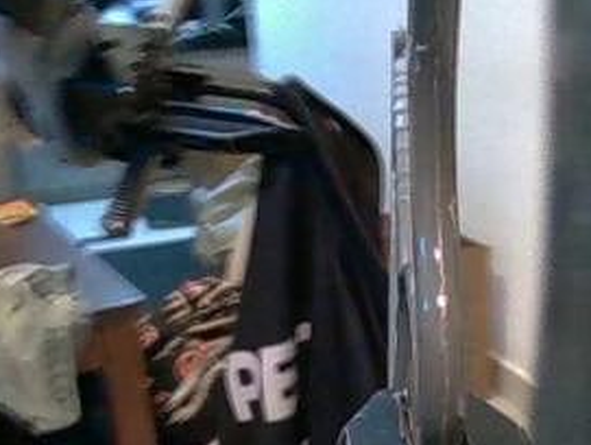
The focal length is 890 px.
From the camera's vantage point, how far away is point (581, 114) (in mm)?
77

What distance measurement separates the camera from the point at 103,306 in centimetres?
96.3

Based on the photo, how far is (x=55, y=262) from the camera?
3.620 feet

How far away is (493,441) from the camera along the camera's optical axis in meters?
0.082

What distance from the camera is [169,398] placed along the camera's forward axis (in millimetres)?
1133

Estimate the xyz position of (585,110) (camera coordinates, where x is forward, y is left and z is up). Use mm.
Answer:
(77, -25, 10)

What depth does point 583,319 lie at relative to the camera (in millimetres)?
77

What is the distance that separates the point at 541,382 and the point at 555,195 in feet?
0.057

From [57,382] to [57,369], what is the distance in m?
0.014

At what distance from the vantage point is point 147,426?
1009mm

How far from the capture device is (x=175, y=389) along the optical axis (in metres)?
1.145

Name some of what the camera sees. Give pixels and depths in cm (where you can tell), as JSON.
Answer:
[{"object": "shirt", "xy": [304, 371]}, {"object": "hanger wire", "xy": [439, 114]}, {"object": "table", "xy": [121, 297], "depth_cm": 98.7}]

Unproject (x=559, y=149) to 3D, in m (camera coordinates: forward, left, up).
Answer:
(0.080, -0.024, 0.007)
